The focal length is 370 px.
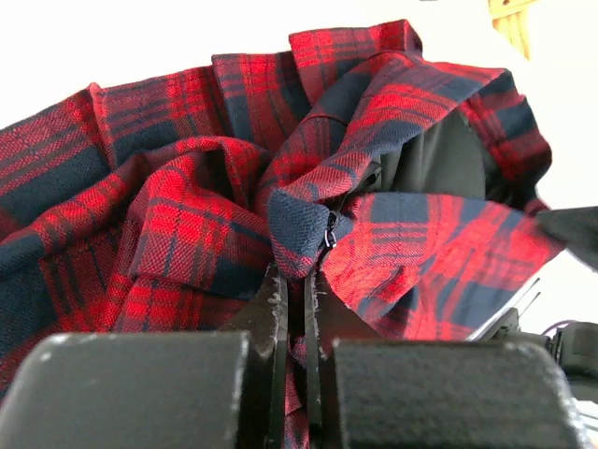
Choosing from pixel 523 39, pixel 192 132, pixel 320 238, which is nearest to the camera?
pixel 320 238

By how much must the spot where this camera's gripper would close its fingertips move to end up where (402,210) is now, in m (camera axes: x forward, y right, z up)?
(0.032, 0.053, 0.024)

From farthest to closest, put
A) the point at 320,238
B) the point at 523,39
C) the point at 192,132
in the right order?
the point at 523,39 > the point at 192,132 > the point at 320,238

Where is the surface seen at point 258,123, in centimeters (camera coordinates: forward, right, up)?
(18.6, -2.2, 5.1)

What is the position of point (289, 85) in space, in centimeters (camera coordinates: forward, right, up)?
(20.1, -0.6, 7.6)

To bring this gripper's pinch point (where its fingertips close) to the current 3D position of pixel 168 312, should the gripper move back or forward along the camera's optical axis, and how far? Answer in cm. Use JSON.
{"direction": "back", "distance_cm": 2.7}

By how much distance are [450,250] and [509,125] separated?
0.488 feet

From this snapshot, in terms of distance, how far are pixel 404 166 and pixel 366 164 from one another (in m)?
0.056

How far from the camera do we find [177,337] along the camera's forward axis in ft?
0.112

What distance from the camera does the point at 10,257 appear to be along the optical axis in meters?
0.116

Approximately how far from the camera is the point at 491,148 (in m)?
0.313

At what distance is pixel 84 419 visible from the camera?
0.029 meters

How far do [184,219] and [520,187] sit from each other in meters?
0.314

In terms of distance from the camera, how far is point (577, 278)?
71.3cm

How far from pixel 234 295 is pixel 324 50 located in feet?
0.502

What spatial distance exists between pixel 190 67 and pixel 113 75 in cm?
3.7

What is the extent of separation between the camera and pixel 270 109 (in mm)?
192

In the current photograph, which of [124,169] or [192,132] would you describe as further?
[192,132]

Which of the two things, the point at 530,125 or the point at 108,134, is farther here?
the point at 530,125

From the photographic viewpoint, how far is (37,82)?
0.451ft

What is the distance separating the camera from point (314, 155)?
0.549ft

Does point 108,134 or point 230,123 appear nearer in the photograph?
point 108,134

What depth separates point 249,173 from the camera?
0.162m

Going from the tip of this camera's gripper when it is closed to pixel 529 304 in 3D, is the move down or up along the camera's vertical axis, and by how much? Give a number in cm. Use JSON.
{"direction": "down", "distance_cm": 14.0}

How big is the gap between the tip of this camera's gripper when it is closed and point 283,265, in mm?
31

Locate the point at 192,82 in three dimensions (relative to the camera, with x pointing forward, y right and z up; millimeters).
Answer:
(172, -51, 67)

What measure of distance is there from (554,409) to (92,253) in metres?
0.140
